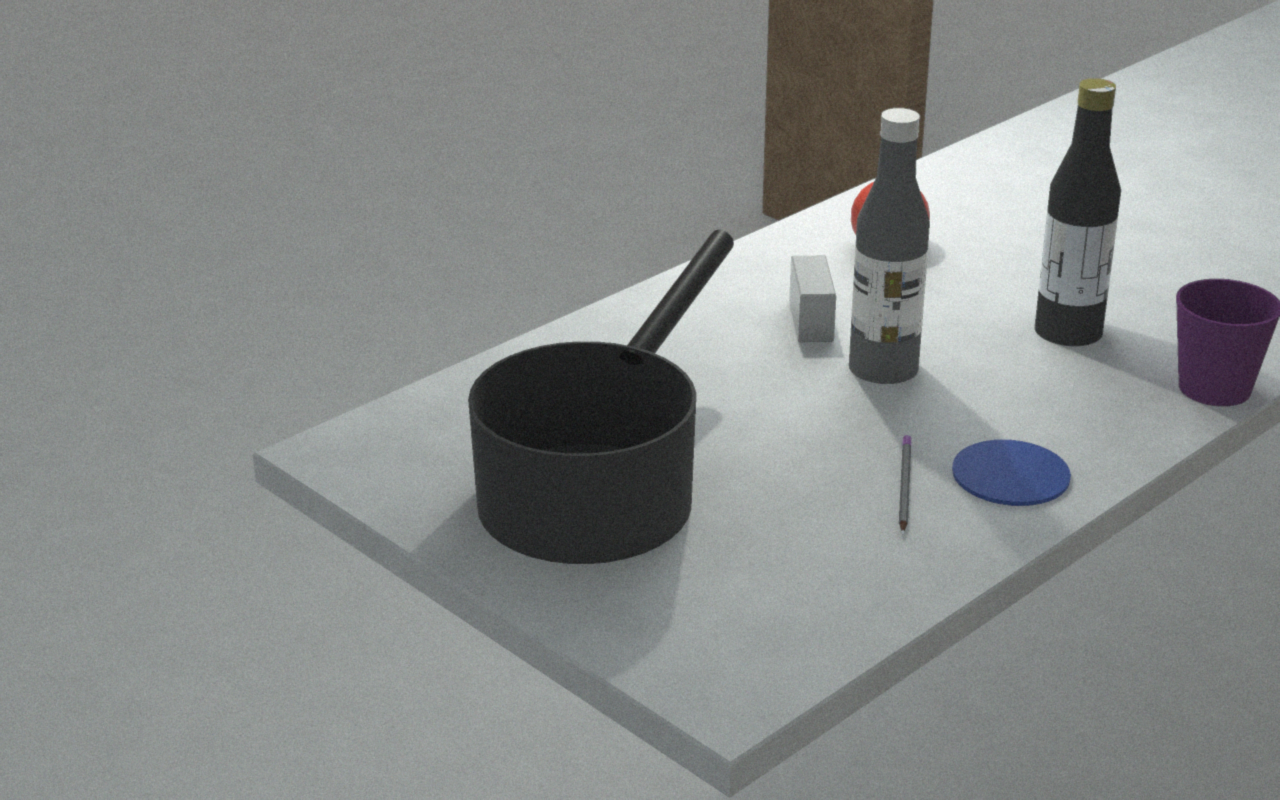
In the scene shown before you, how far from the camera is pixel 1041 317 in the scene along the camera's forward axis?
69.33 inches

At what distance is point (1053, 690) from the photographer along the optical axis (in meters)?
2.412

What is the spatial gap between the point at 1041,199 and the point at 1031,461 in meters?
0.513

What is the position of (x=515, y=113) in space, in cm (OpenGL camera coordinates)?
(-24.8, 57.1, -399.3)

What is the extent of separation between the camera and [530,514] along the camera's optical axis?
4.778 feet

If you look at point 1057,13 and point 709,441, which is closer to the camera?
point 709,441

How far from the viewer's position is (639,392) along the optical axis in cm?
157.0

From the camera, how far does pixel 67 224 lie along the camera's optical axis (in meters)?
3.552

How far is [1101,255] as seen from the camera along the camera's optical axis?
1.713 m

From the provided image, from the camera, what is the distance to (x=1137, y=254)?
6.270 feet

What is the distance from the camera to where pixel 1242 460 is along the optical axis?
286.1 centimetres

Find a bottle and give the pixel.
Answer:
[890, 261]

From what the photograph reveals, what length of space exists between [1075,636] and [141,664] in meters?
1.157

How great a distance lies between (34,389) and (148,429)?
23.1cm

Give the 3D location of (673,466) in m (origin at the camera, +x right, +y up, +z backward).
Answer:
(0.024, -0.049, -1.464)

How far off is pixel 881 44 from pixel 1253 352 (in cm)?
169.0

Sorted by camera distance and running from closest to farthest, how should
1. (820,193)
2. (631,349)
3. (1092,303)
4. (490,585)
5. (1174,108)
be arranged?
(490,585), (631,349), (1092,303), (1174,108), (820,193)
